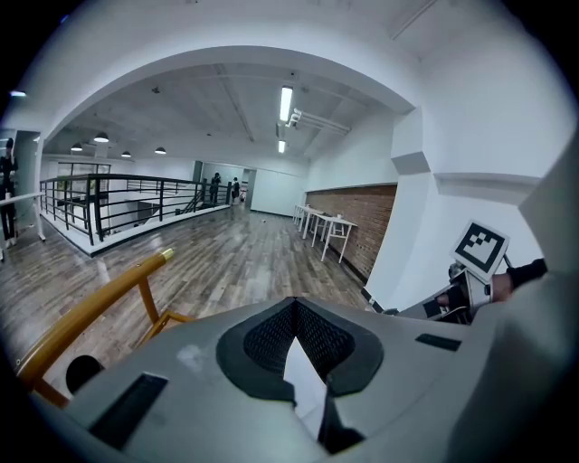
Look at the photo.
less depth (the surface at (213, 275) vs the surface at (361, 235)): surface at (213, 275)
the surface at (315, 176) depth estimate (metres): 4.83
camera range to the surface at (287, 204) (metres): 5.71
